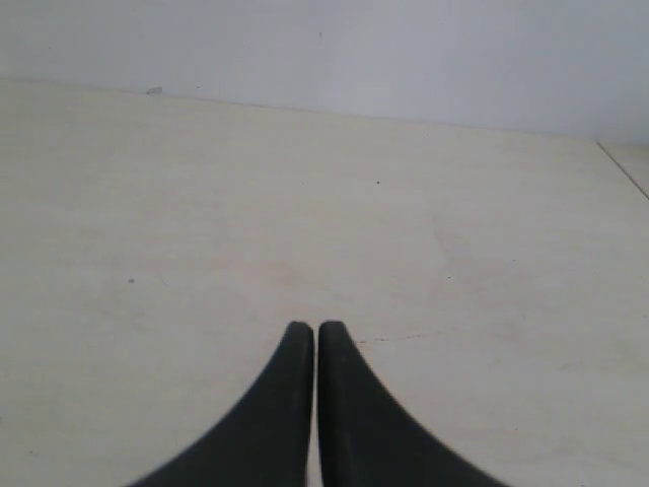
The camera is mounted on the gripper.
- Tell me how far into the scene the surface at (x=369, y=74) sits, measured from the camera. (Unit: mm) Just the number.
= 641
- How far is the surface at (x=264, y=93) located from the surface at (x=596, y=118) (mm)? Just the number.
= 438
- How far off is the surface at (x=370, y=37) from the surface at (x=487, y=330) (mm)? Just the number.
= 400
